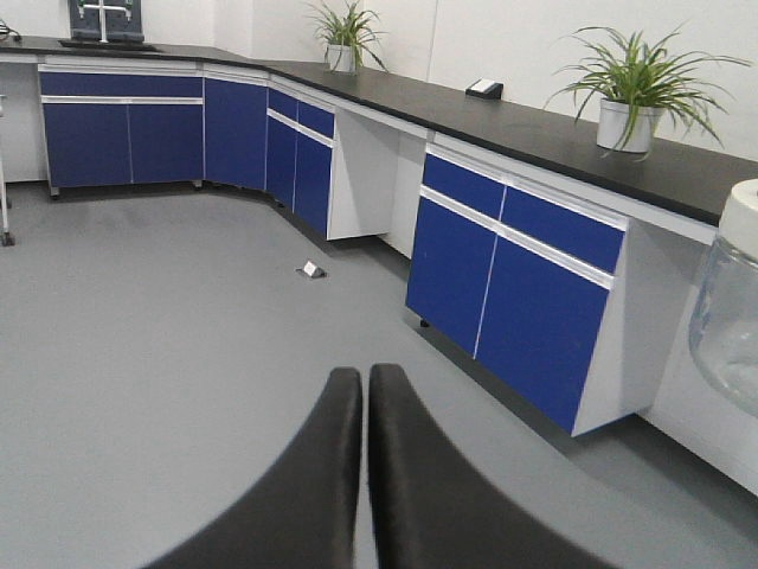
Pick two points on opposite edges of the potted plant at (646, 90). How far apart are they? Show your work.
Real size ≈ 35.3 cm
Edges: (625, 150), (666, 35)
Apparent size = √((666 − 625)² + (150 − 35)²) = 122 px
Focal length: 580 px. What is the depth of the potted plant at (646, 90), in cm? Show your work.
Depth = focal length × real size / apparent size = 580 × 35.3 / 122 = 167.8 cm
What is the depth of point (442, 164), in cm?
185.8
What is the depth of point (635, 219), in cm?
132.6
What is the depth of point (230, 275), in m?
2.415
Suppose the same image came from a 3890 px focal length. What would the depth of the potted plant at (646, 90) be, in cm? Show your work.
Depth = focal length × real size / apparent size = 3890 × 35.3 / 122 = 1125.5 cm
